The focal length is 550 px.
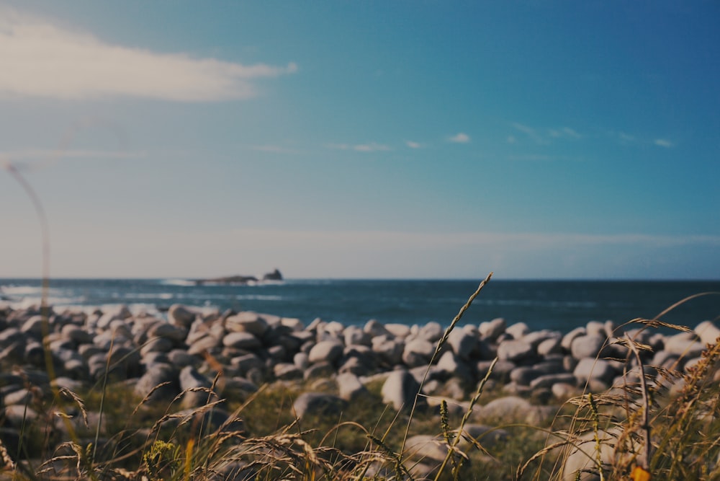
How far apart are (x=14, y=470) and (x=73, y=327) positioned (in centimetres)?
1259

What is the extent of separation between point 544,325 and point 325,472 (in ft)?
99.9

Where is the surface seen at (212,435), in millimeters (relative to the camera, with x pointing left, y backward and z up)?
(315, -1184, -417)

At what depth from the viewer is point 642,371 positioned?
832 millimetres

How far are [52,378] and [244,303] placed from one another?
42327mm

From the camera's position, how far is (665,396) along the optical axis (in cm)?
191

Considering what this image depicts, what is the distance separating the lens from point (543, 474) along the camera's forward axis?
4047mm

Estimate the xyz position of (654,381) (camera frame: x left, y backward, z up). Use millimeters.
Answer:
(-641, -1201, -305)

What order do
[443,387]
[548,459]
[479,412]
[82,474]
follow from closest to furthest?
1. [82,474]
2. [548,459]
3. [479,412]
4. [443,387]

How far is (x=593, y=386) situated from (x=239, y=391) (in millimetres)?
5144

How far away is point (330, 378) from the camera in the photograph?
9164 mm

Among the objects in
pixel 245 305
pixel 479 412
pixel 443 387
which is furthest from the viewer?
pixel 245 305

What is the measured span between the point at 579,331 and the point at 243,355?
6.96m

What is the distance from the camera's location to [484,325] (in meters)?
13.1

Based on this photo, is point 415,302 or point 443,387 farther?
point 415,302

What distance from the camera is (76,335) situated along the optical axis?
11.9 meters

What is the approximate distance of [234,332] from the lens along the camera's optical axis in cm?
1165

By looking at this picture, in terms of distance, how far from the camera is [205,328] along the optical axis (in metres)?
11.1

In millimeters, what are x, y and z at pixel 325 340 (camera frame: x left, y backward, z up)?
(735, -11875, -2136)

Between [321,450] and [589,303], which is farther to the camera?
[589,303]

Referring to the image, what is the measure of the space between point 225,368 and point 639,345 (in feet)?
28.5

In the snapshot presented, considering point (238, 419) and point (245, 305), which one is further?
point (245, 305)

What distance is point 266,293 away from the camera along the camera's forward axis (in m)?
61.9
